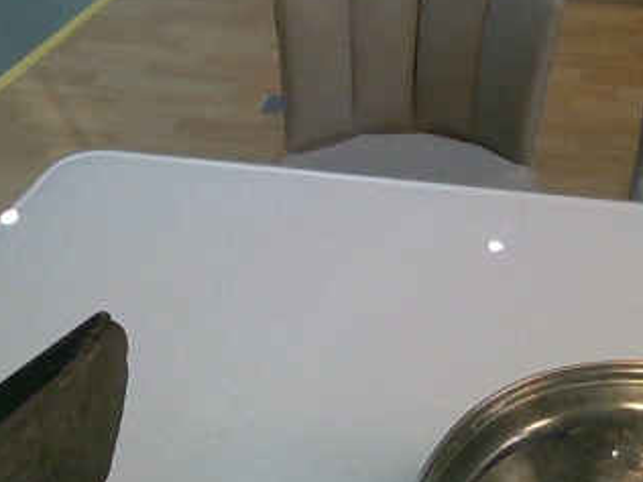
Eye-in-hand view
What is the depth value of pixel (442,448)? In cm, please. Its depth is about 36.1 cm.
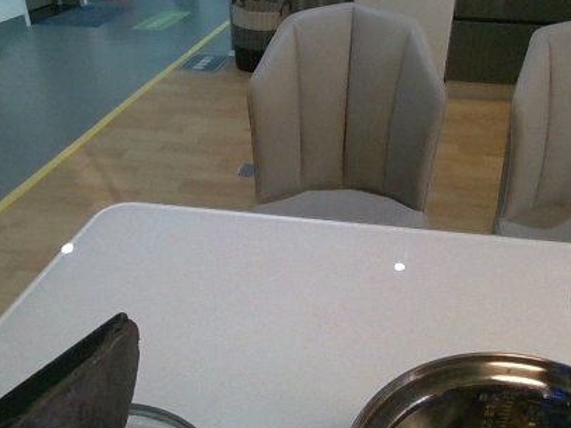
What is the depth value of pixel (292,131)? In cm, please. Its depth is about 143.9 cm.
